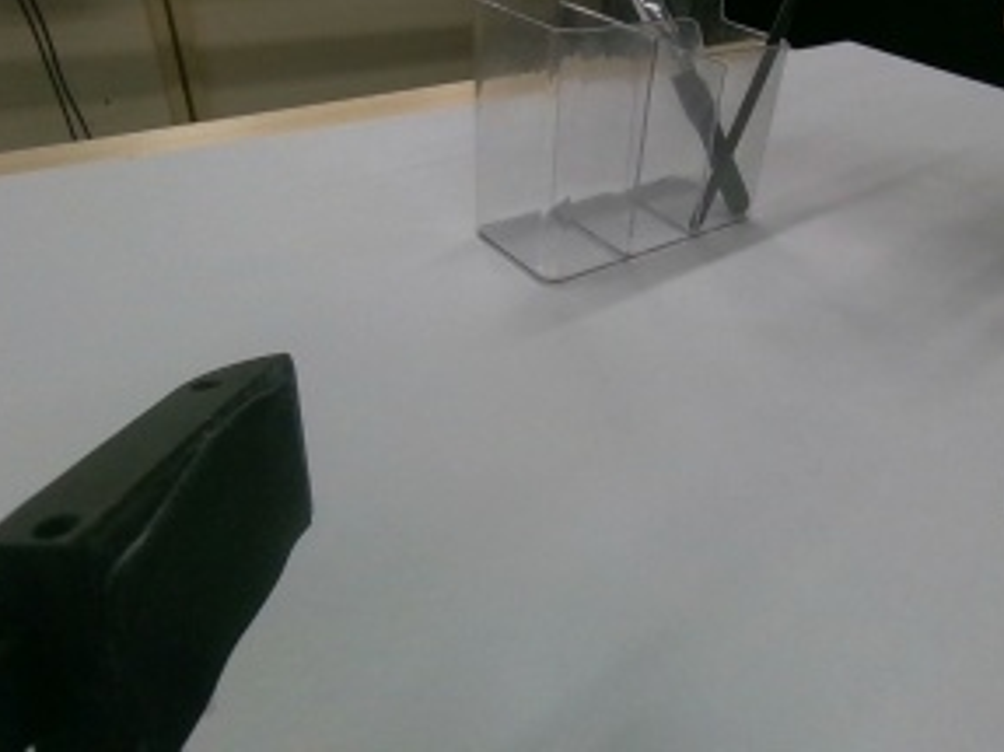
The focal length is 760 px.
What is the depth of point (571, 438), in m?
0.237
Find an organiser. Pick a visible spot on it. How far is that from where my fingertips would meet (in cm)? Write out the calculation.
Where the fingertips would meet: pixel (650, 383), depth: about 11.4 cm
Organiser: pixel (624, 131), depth: about 28.8 cm
Forward = object depth - fingertip depth = 28.8 - 11.4 = 17.4 cm
Right of the fingertips: about 0.5 cm
Down from the fingertips: about -8.4 cm
Straight-line distance = sqrt(forward^2 + right^2 + down^2) = sqrt(17.4^2 + 0.5^2 + (-8.4)^2) = 19.3 cm
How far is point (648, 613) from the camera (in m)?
0.187
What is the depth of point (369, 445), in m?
0.227
